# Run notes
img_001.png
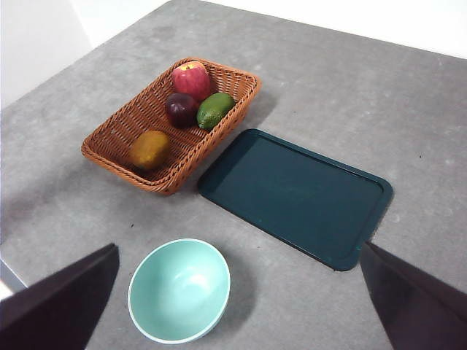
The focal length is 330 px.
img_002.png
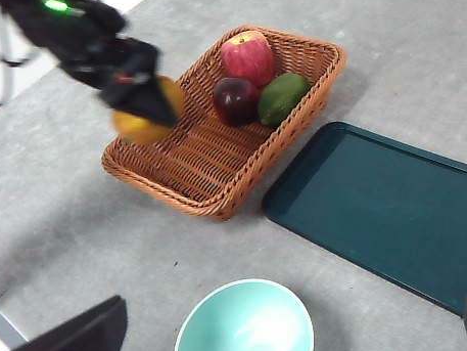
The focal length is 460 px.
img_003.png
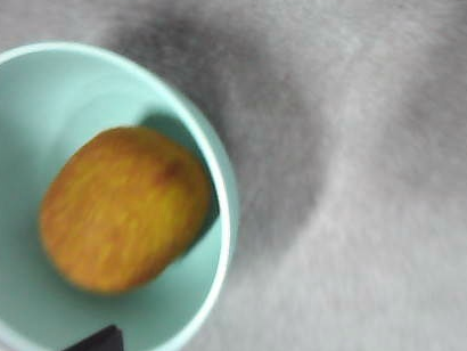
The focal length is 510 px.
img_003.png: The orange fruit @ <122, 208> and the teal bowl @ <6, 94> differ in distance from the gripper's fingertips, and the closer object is the orange fruit.
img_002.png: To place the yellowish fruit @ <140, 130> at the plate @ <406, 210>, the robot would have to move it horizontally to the right in the image.
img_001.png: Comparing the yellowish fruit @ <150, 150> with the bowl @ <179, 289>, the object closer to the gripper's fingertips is the bowl.
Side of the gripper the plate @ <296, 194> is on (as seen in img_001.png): right
